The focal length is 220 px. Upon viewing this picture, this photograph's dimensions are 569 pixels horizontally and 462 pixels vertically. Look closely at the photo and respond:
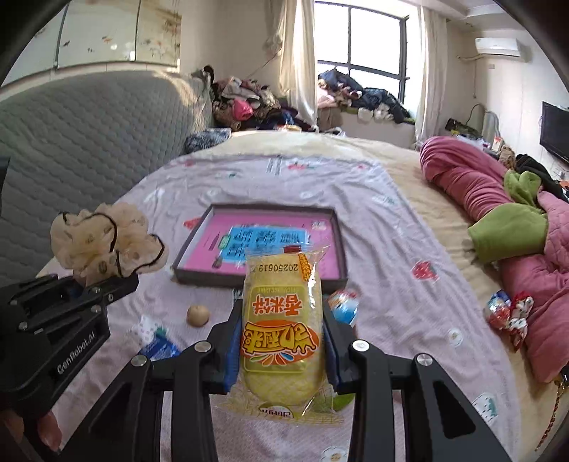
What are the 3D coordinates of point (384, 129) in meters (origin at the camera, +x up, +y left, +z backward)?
(1.557, -1.330, -2.314)

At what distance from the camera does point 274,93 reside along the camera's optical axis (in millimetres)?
2061

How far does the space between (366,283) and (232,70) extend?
2.783m

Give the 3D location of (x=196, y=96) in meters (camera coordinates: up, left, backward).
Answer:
(1.096, 0.618, -1.198)

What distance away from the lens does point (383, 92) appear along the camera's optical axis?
6.996 feet

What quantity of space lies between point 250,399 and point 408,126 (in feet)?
10.476

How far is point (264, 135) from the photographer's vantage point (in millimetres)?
1366

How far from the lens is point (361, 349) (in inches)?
2.84

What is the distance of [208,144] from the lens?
3.803 feet

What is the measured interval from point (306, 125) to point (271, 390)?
233.5 cm

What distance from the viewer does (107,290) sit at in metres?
0.109

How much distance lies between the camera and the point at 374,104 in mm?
2169

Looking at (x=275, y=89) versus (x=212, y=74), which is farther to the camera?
(x=275, y=89)

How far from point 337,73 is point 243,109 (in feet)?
6.046

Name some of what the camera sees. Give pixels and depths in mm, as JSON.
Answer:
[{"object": "shallow box", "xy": [261, 241], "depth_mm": 448}, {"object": "yellow snack packet", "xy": [280, 326], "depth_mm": 91}]

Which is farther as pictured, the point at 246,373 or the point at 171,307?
the point at 171,307

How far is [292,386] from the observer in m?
0.075

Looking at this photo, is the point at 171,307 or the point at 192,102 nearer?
the point at 171,307
